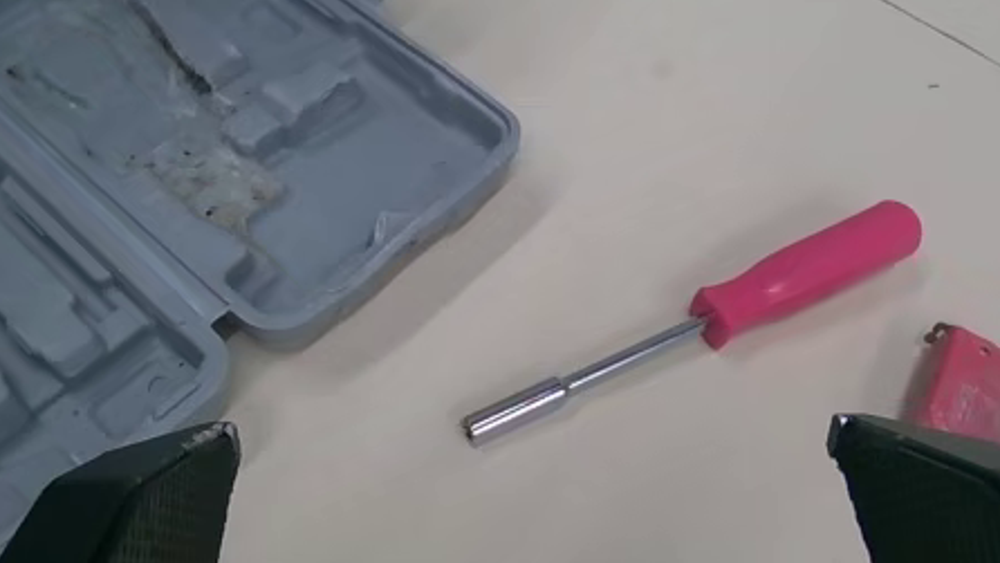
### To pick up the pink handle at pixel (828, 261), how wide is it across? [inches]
0.8

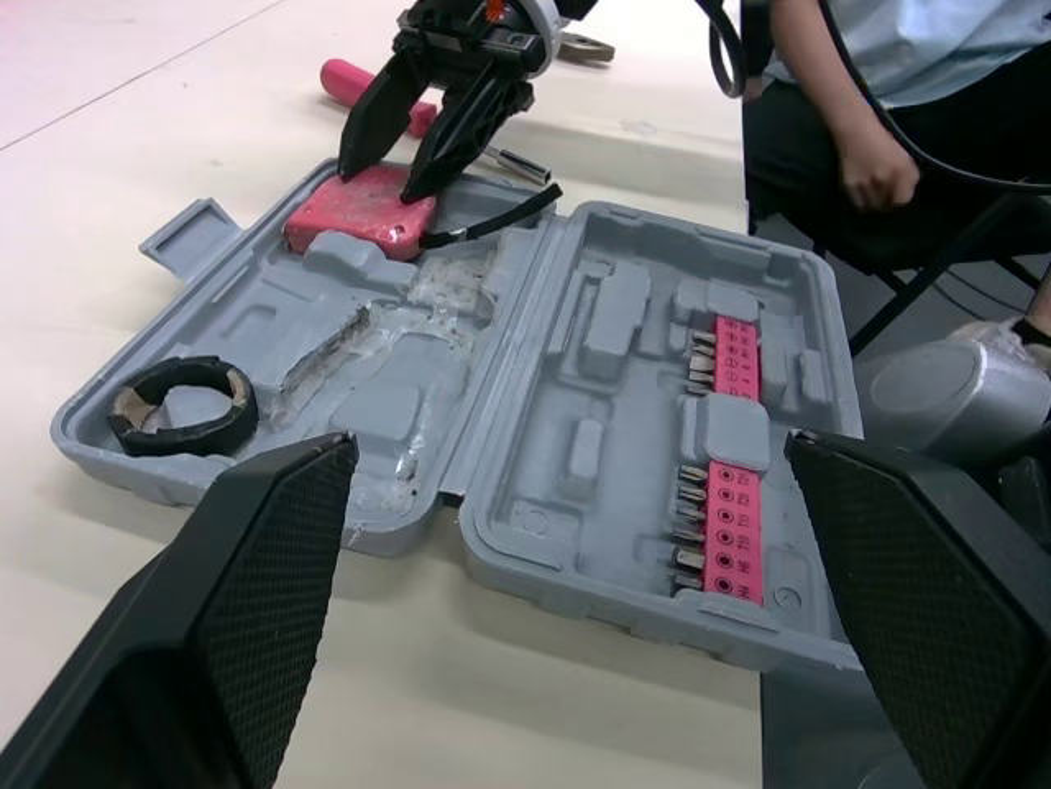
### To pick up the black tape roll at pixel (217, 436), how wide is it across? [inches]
1.8

